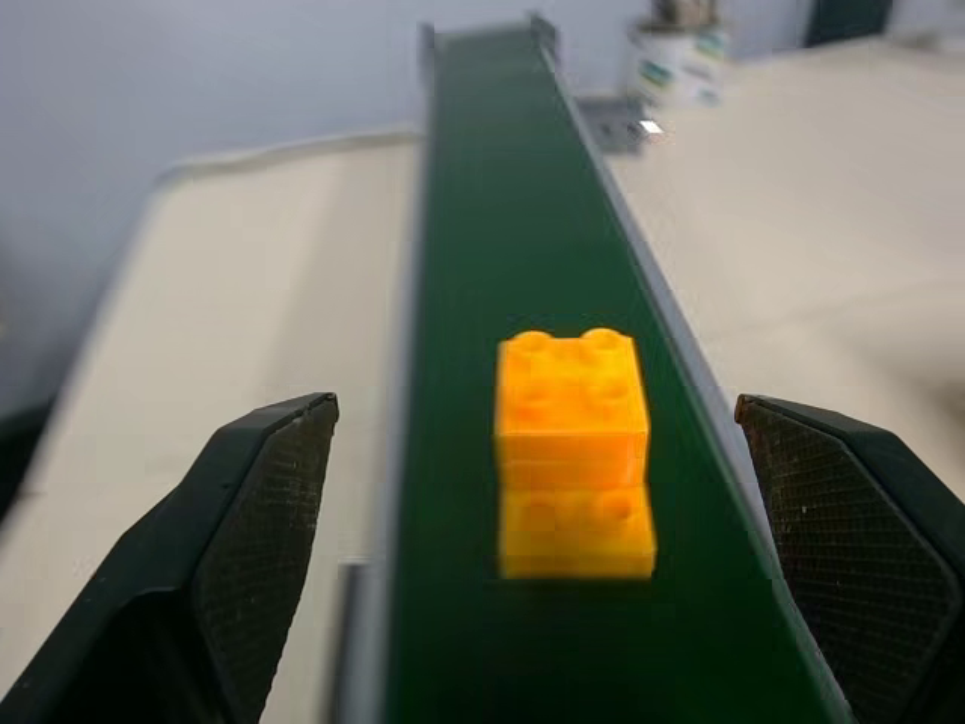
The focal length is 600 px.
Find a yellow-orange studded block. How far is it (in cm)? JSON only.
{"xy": [575, 412], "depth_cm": 10.6}
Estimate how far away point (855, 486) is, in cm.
7.0
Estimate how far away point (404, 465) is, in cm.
14.4
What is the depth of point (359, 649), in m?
0.111
